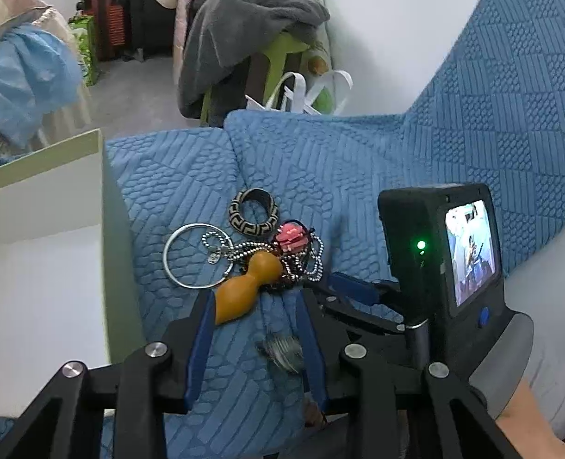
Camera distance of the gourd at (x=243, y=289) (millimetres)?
211 millimetres
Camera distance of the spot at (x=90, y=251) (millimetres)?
218 millimetres
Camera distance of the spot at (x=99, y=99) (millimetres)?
994 millimetres
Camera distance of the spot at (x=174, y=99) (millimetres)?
1063 millimetres
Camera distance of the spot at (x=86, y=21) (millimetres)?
779 millimetres
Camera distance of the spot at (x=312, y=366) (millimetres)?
80 millimetres
